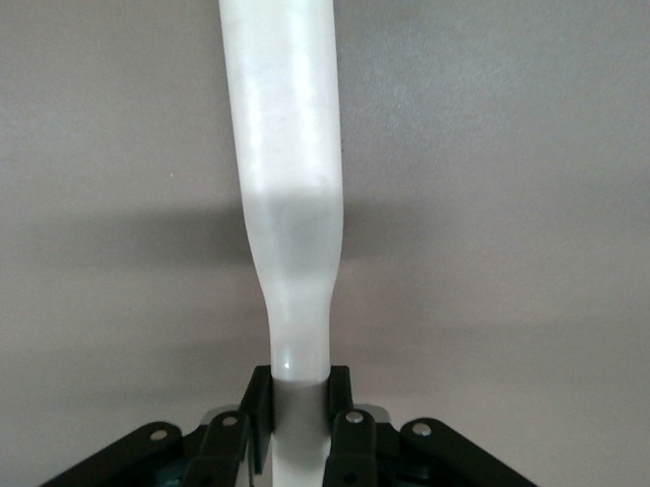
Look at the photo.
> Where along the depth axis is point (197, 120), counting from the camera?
Around 19.0 cm.
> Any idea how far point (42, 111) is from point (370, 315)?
Around 19.5 cm.
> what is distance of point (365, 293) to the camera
Around 20.6 cm.
